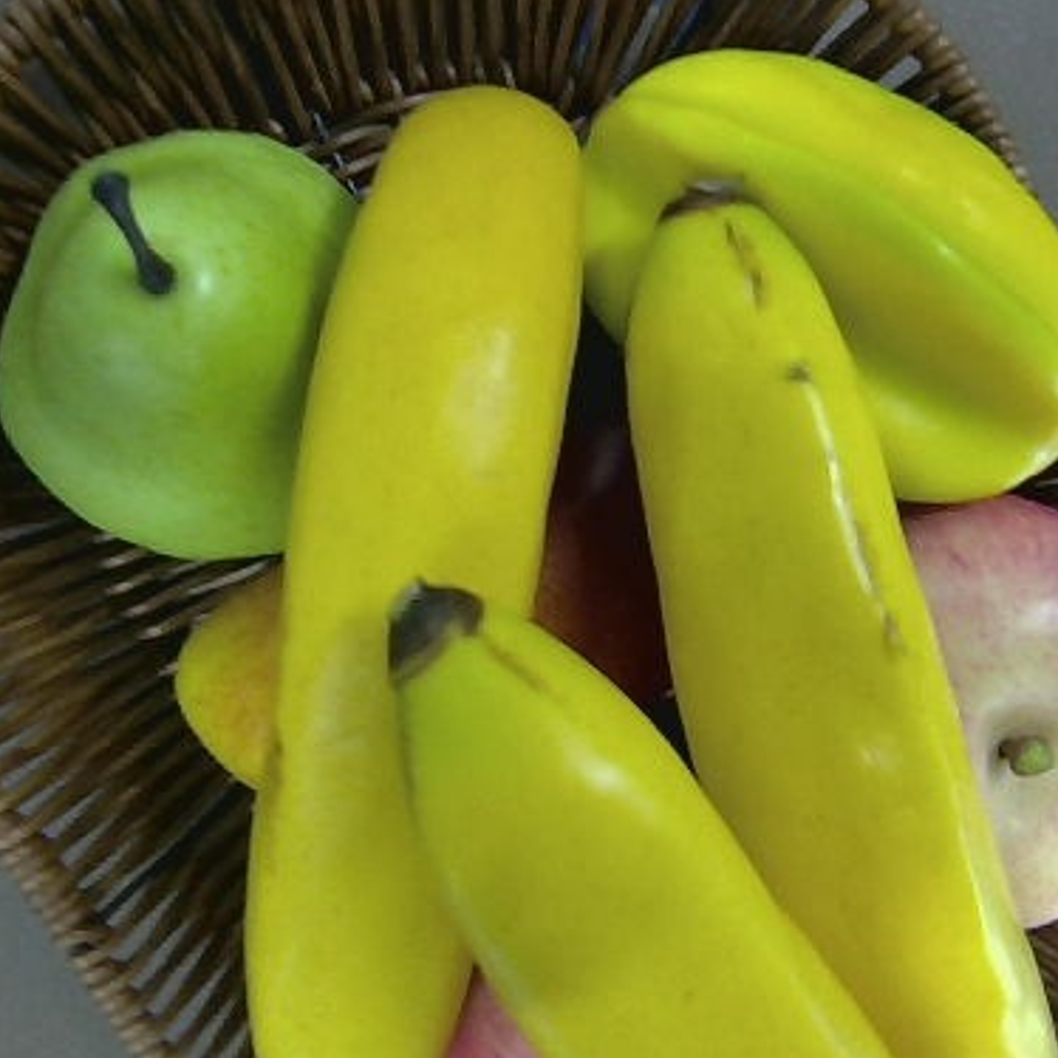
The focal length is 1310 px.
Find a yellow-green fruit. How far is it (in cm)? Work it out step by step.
Position in the image: (804, 649)
Endpoints: (687, 739), (939, 663)
Size in pixels = sqrt((939 - 687)^2 + (739 - 663)^2) = 263 px
Actual size ≈ 3.6 cm
Depth = focal length * actual size / size in pixels = 1310 * 3.6 / 263 = 17.9 cm
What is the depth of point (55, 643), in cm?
24.0
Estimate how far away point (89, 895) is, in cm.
23.7
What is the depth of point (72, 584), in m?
0.248
